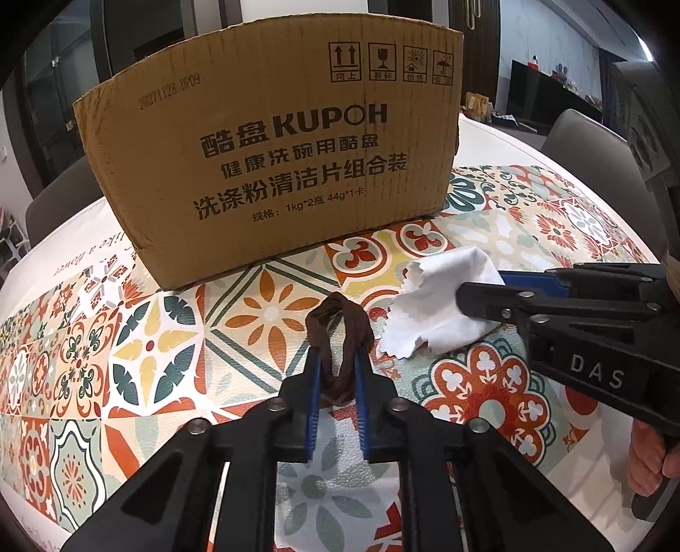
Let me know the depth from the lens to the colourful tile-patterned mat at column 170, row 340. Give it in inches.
5.6 in

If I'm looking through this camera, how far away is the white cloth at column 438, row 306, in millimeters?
130 mm

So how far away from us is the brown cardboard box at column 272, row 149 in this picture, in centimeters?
12.0 cm

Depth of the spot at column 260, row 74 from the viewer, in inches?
3.5 in

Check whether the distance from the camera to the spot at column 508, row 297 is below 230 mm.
Yes

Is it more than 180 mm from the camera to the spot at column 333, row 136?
No

